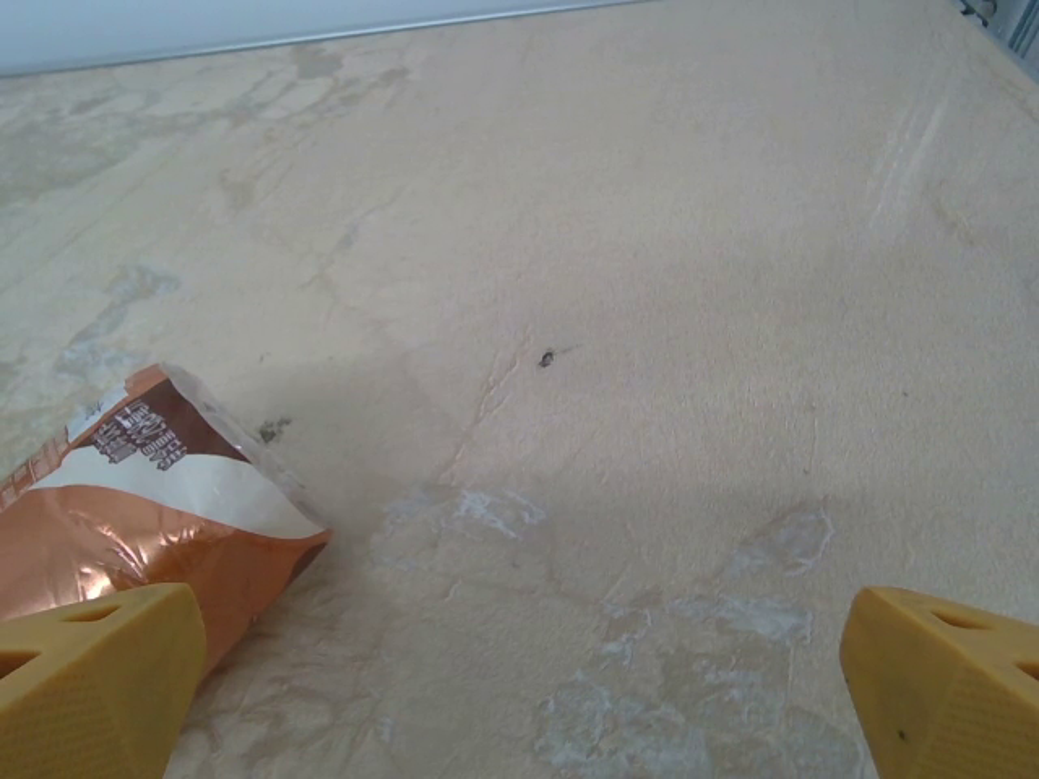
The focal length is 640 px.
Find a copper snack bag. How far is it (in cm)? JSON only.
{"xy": [146, 503], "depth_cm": 11.6}
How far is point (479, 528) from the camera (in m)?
0.17
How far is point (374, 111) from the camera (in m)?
0.31
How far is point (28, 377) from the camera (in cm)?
22.3
